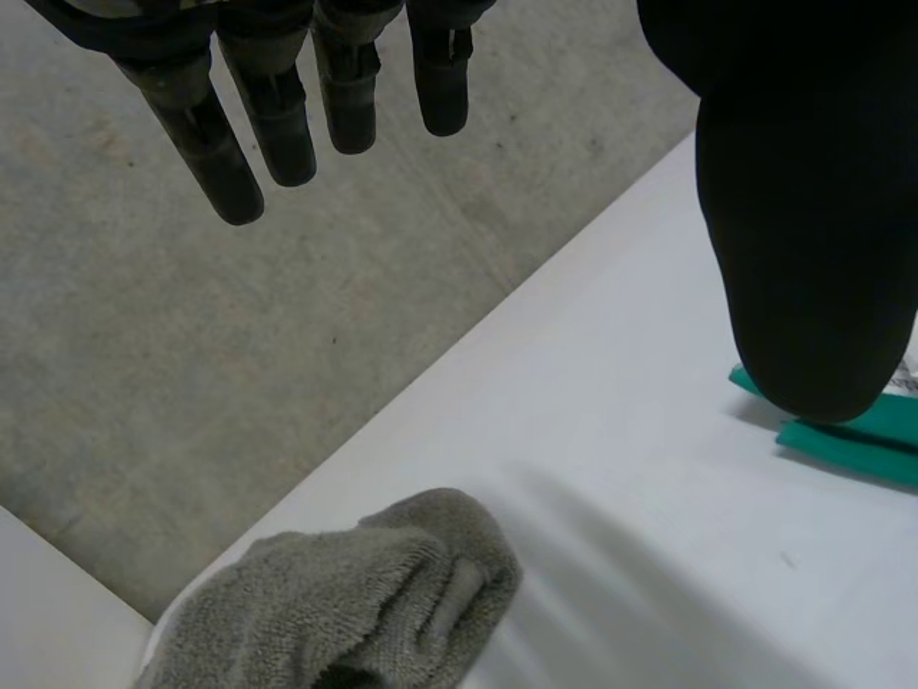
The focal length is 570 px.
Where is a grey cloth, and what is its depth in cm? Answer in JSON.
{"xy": [359, 603], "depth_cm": 24.2}
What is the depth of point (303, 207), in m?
0.63
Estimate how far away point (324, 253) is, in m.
0.65
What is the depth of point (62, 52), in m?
0.54
